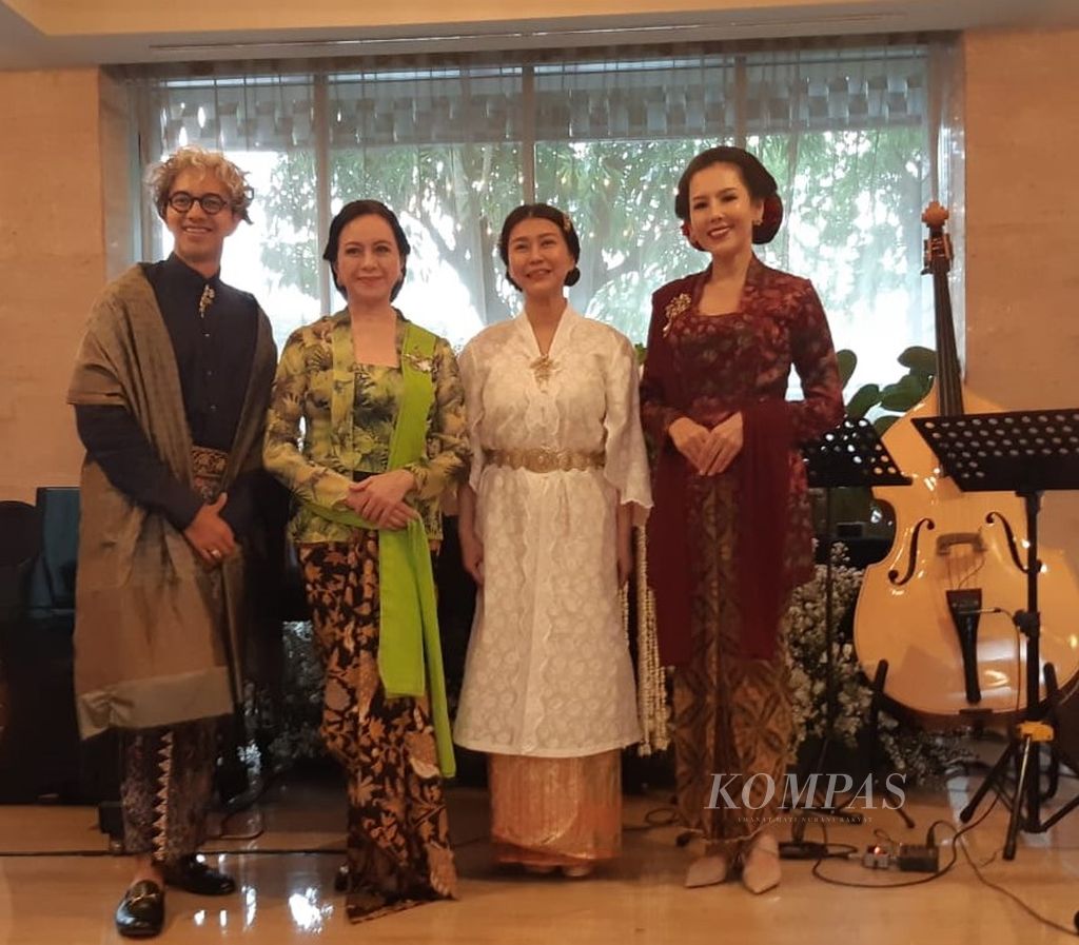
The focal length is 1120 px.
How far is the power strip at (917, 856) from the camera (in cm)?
256.8
